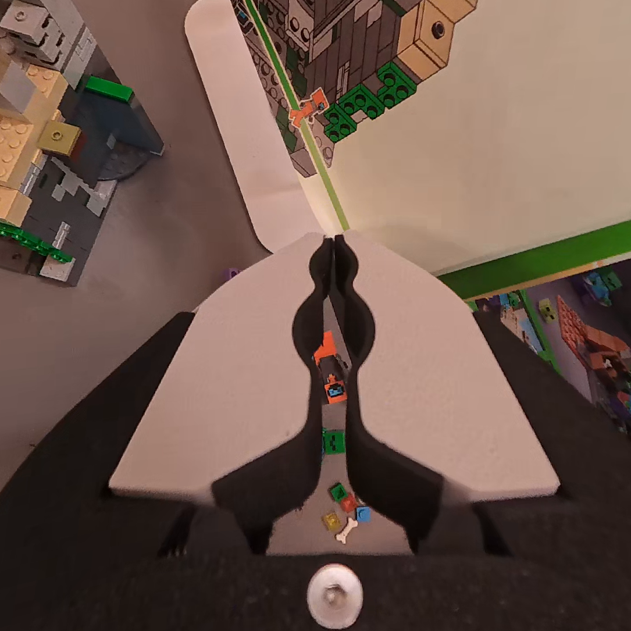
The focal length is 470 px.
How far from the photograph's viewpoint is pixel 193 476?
69 millimetres

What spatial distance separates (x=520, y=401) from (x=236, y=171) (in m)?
0.29

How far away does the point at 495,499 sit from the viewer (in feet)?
0.21

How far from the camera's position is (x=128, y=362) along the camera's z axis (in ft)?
0.28

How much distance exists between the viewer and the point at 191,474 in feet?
0.23

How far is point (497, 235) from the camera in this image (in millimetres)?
124

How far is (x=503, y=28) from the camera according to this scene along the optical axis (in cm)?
10.1

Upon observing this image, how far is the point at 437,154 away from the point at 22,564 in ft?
0.39

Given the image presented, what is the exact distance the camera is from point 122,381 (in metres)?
0.08

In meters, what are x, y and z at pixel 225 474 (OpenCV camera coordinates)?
(-0.012, 0.022, 0.069)

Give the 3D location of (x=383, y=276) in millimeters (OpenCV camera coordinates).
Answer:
(16, -9, 106)

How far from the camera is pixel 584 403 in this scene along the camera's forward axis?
0.08 meters

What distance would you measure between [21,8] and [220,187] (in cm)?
14.6

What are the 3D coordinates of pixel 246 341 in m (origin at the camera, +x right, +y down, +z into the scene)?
(-0.013, 0.004, 0.090)

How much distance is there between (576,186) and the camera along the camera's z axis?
10.8 centimetres
